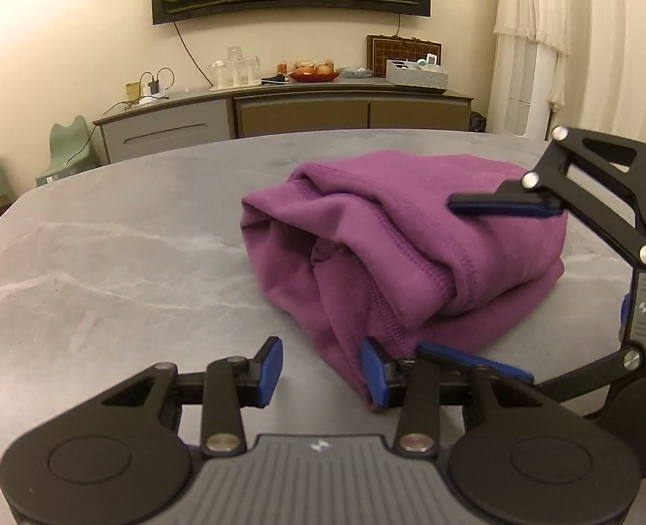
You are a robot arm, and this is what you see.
From this vantage point, how far off is pixel column 227, row 409? No need to be exact. 7 centimetres
Please estimate how far pixel column 152, row 275 lies from pixel column 328, row 148. No need to be exact. 34 centimetres
As seen in the photo, which lies farther from the camera: pixel column 214, row 87 or pixel column 328, row 148? pixel column 214, row 87
pixel column 201, row 57 further than 70 centimetres from cam
Write 1 for yes and 0 for no. 1
Tell me which of pixel column 268, row 115 and pixel column 115, row 398 is more distant from the lens. pixel column 268, row 115
Please verify whether the lens is less than 16 centimetres from pixel column 152, row 275. Write 1 for yes and 0 for no. 0
